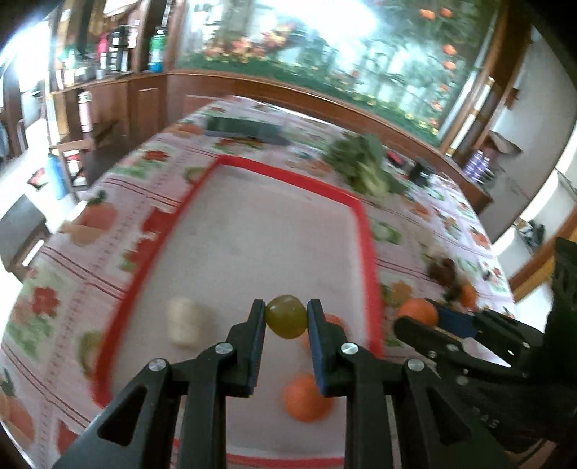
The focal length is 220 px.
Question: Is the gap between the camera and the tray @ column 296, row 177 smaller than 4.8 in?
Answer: no

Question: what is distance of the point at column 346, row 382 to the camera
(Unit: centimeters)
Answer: around 6.6 cm

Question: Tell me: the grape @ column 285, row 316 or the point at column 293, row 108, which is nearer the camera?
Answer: the grape @ column 285, row 316

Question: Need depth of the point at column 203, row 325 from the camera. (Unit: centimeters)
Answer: around 15.8 cm

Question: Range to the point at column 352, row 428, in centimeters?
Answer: around 4.5 cm

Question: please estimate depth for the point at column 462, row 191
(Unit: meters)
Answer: around 1.122 m

